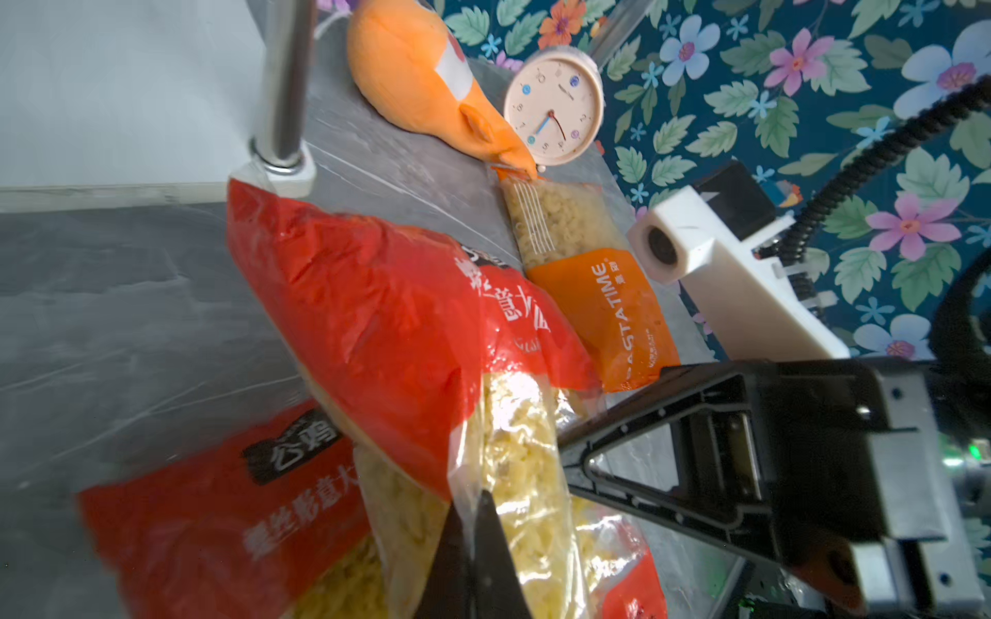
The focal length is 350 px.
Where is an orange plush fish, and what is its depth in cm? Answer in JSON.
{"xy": [411, 71], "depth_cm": 30.3}
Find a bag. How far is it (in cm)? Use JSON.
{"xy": [579, 263], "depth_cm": 38.8}
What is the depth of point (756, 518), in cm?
12.0
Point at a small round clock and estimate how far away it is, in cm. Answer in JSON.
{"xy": [555, 101], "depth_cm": 43.2}
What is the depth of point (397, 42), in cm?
29.4
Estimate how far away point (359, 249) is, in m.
0.109
